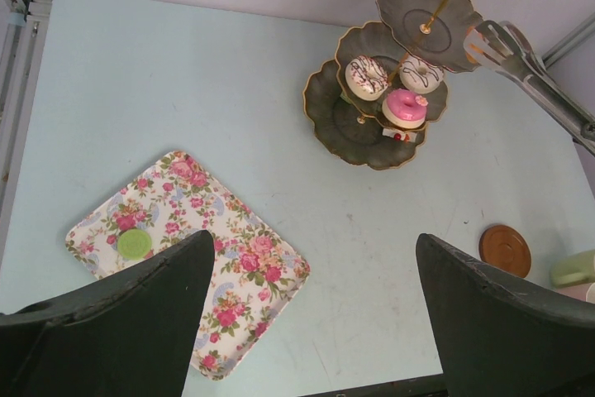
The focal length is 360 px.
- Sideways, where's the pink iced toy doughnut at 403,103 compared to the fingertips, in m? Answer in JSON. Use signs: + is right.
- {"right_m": 0.136}
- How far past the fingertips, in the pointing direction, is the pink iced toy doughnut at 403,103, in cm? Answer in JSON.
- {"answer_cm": 37.4}
